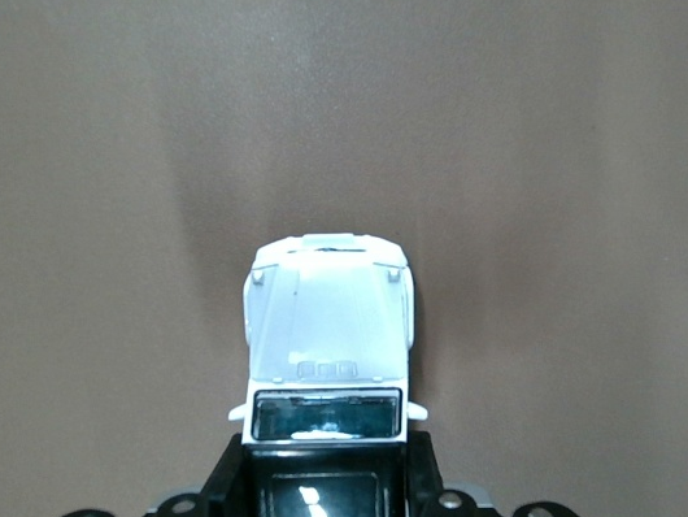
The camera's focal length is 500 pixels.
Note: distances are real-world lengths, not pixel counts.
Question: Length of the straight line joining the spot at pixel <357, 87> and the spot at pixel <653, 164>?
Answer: 9.5 centimeters.

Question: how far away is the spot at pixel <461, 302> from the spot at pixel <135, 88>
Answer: 12.0 centimeters.

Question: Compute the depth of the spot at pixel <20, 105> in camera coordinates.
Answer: 15.7 centimeters.

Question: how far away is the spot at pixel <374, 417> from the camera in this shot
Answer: 13.4 centimeters.

